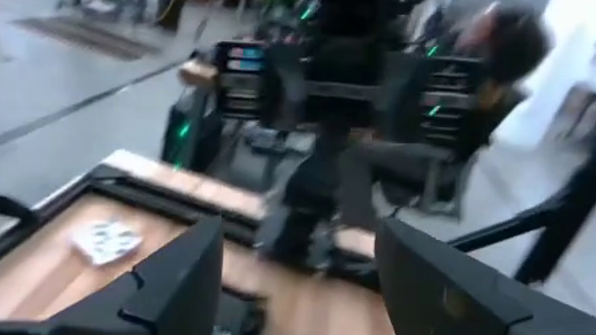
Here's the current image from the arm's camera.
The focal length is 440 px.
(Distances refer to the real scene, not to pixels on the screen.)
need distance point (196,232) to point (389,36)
about 26 cm

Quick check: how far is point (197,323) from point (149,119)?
about 327 cm

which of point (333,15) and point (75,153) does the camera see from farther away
point (75,153)

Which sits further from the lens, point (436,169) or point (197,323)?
point (436,169)

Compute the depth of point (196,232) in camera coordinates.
about 9 cm

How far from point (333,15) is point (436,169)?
about 153 cm

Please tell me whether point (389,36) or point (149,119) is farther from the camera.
point (149,119)

